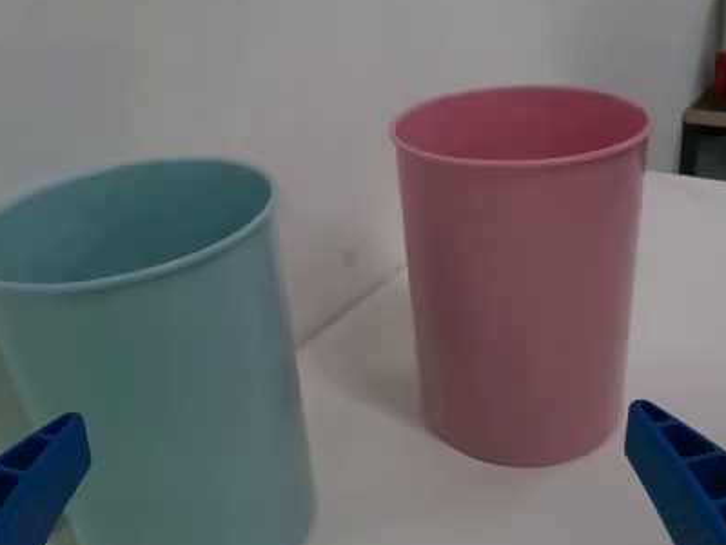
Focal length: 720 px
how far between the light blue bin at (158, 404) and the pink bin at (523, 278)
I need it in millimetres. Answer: About 218 millimetres apart.
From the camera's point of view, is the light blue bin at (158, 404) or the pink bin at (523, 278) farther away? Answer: I'd go with the pink bin.
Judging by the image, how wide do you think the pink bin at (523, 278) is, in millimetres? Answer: Looks like 146 millimetres.
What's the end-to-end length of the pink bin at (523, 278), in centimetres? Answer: My estimate is 27.2 centimetres.
